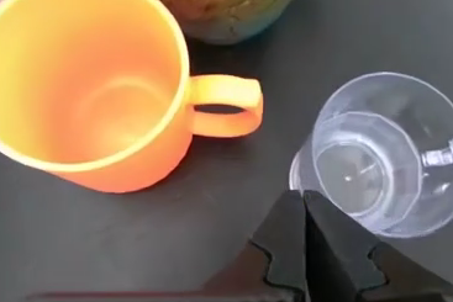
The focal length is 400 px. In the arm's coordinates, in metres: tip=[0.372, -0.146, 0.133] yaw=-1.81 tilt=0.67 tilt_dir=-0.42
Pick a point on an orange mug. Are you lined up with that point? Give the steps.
Orange mug: at (83, 94)
Spot straight below the gripper: (254, 241)
Error right in the image ≈ -0.101 m
Error up in the image ≈ 0.081 m
Image right, in the arm's axes = (cos(yaw), sin(yaw)) = (cos(-1.81), sin(-1.81)) = (-0.237, -0.972)
Image up, in the arm's axes = (-sin(yaw), cos(yaw)) = (0.972, -0.237)
Move = error right × image right + error up × image up = -0.101 × (-0.237, -0.972) + 0.081 × (0.972, -0.237) = (0.103, 0.079) m
Goal = tip + move = (0.372, -0.146) + (0.103, 0.079) = (0.475, -0.067) m
Length of the move = √(0.103² + 0.079²) = 0.130 m
Lined up (within 0.02 m)? 0.130 ≥ 0.02, so no
